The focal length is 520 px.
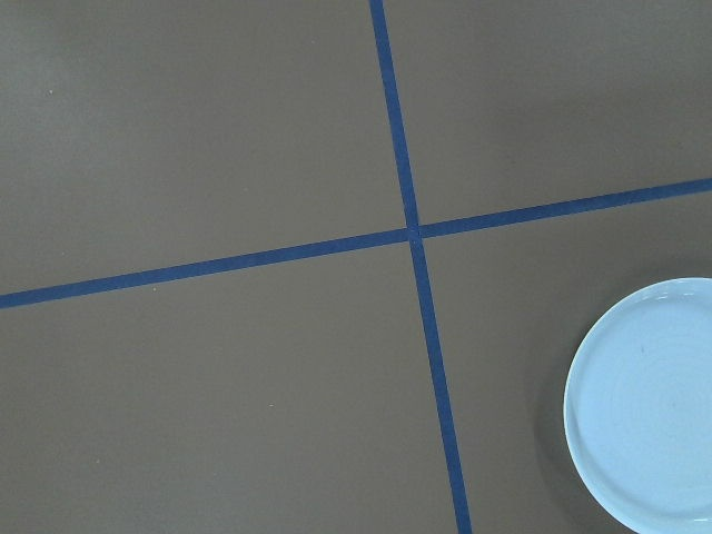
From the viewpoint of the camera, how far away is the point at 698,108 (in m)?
0.382

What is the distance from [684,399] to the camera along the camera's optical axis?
1.215 ft

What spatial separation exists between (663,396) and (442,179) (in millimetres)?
221

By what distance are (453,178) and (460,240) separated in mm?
46

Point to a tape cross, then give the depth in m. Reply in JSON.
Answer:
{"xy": [414, 231], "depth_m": 0.383}

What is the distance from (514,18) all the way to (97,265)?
14.15 inches

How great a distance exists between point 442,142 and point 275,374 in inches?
8.22

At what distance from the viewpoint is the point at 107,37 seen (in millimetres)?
395

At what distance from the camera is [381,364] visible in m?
0.380

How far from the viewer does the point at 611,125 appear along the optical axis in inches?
15.09

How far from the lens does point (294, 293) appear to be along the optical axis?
38.3cm

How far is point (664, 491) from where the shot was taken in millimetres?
367

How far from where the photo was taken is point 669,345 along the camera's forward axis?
0.372m

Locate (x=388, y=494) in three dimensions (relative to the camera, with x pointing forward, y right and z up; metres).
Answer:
(0.375, 0.024, -0.156)

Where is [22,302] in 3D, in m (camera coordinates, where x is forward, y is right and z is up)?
(0.388, -0.247, -0.019)
